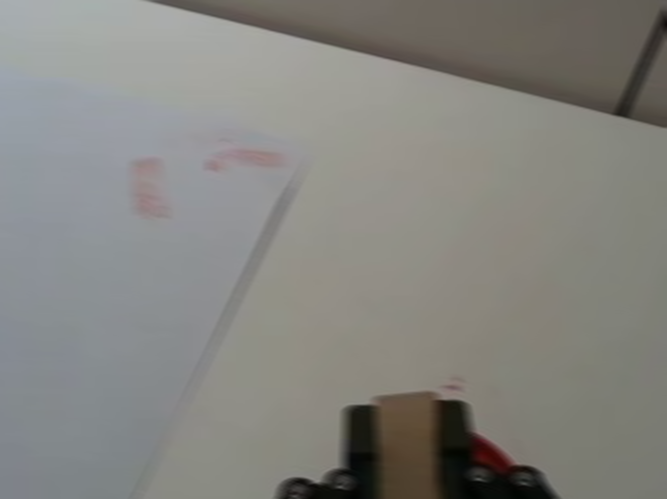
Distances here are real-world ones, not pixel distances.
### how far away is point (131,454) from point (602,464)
A straight line from point (602,464) to point (131,454) would be 0.164 m long.

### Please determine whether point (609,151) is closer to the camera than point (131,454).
Nope.

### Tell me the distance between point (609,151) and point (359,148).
A string stretched from point (609,151) to point (359,148) would measure 0.146 m.

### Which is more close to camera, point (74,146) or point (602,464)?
The nearer to the camera, of point (74,146) and point (602,464), is point (602,464).

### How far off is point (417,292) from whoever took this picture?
The distance between the camera and point (417,292) comes out to 0.269 m.

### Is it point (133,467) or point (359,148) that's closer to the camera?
In this photo, of point (133,467) and point (359,148), the one closer to the camera is point (133,467).

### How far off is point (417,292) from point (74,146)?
The direct distance between point (74,146) and point (417,292) works out to 0.174 m.

